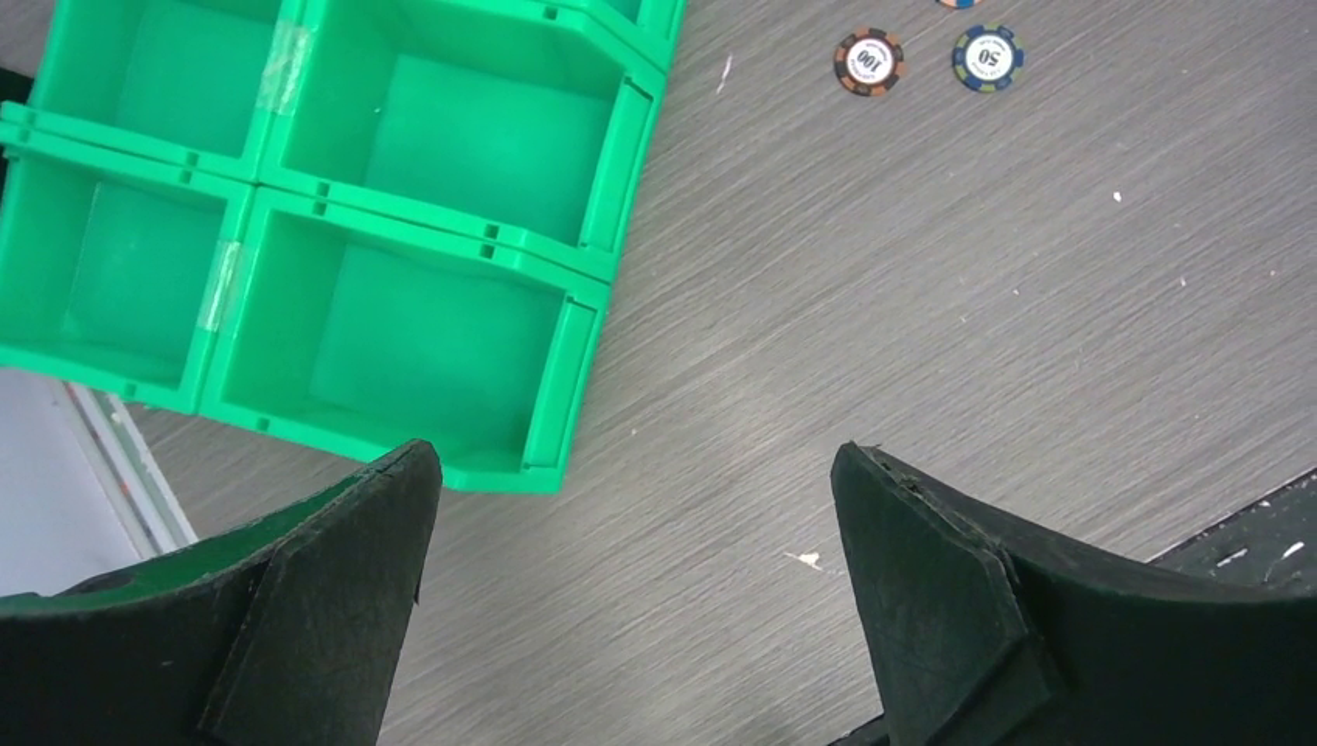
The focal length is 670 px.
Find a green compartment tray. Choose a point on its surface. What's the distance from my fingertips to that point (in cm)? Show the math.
Where the fingertips would meet: pixel (643, 457), depth ≈ 14.9 cm
Green compartment tray: pixel (409, 333), depth ≈ 40.9 cm
Forward = object depth − fingertip depth = 40.9 − 14.9 = 26.0 cm
Right of the fingertips ≈ -14.9 cm
Down from the fingertips ≈ -4.3 cm
Total distance = √(forward² + right² + down²) = √(26.0² + (-14.9)² + (-4.3)²) = 30.3 cm
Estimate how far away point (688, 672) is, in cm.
39.8
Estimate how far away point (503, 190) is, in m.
0.407
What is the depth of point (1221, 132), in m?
0.387
